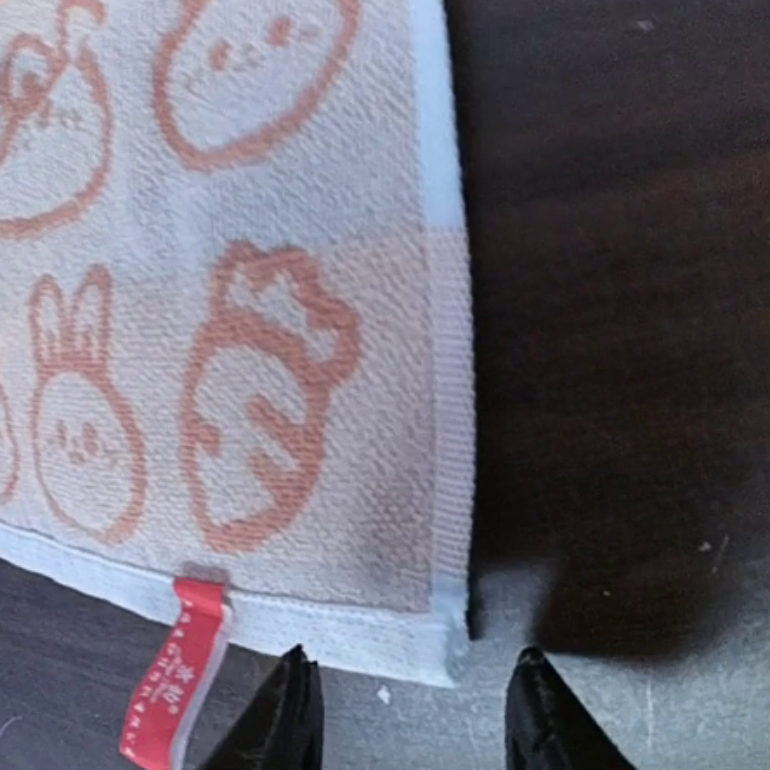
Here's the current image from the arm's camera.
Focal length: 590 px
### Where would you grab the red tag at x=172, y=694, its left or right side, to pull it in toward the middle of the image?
right

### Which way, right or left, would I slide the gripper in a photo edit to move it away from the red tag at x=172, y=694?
right

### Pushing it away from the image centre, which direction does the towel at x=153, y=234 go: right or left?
left

